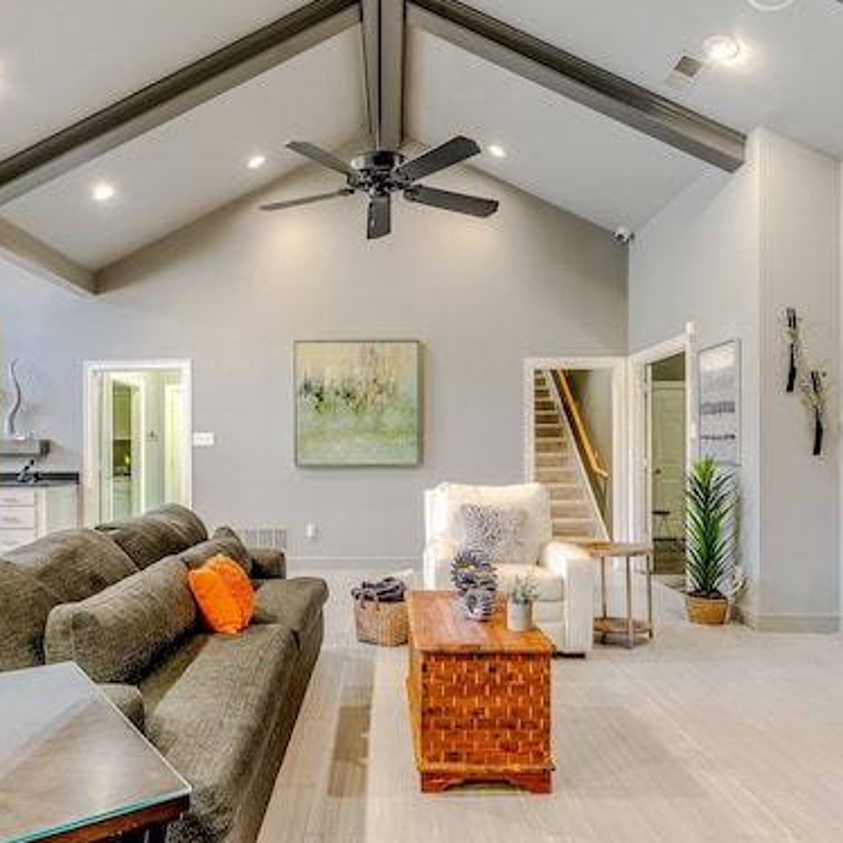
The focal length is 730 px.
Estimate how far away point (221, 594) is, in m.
2.98
